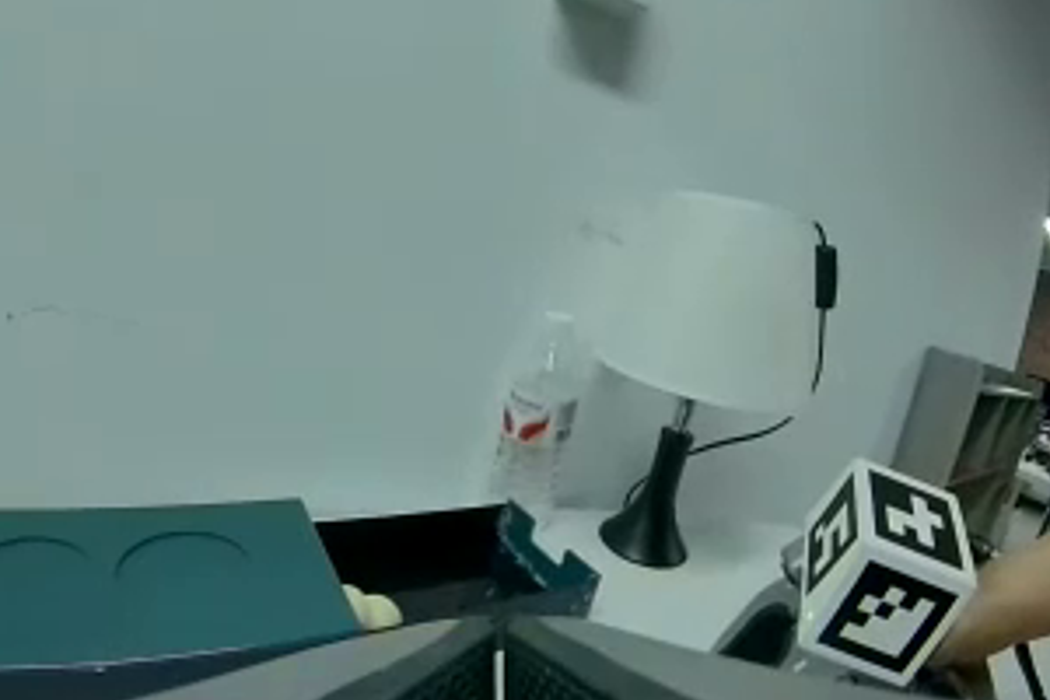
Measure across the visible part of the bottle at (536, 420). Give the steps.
Actual span ≈ 18.9 cm
Endpoints: (517, 500), (563, 313)
Span in pixels = sqrt((563 - 517)^2 + (500 - 313)^2) = 193 px
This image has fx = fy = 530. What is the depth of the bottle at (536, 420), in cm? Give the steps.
Depth = focal length * actual span / span in pixels = 530 * 18.9 / 193 = 51.9 cm
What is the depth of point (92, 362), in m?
0.37
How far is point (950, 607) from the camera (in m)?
0.18
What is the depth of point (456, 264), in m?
0.48
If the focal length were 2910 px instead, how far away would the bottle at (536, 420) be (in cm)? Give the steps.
Depth = focal length * actual span / span in pixels = 2910 * 18.9 / 193 = 285.0 cm
